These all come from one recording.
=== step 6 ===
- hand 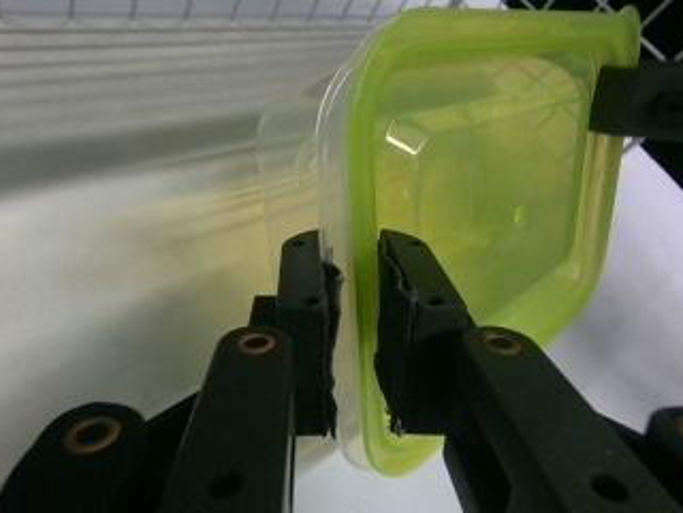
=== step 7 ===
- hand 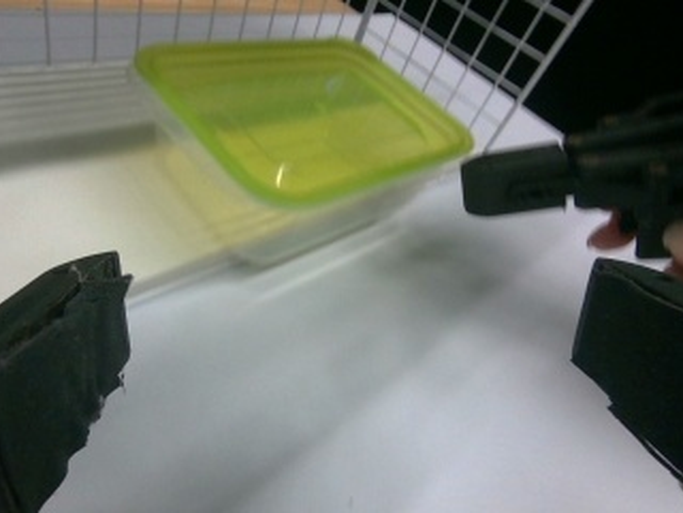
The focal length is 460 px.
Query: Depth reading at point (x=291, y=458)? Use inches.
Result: 6.5 in.
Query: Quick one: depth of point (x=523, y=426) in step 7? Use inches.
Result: 8.5 in.
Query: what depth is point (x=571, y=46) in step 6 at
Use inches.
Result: 6.6 in.
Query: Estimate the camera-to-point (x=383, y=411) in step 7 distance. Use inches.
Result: 7.6 in.
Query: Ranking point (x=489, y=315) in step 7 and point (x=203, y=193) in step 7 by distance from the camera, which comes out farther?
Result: Point (x=489, y=315) in step 7.
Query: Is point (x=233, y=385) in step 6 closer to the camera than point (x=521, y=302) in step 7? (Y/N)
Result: Y.
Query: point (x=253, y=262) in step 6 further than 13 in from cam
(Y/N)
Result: N.
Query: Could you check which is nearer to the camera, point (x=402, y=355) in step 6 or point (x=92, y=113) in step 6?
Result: Point (x=402, y=355) in step 6.
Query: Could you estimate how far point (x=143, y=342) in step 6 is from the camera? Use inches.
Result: 4.9 in.
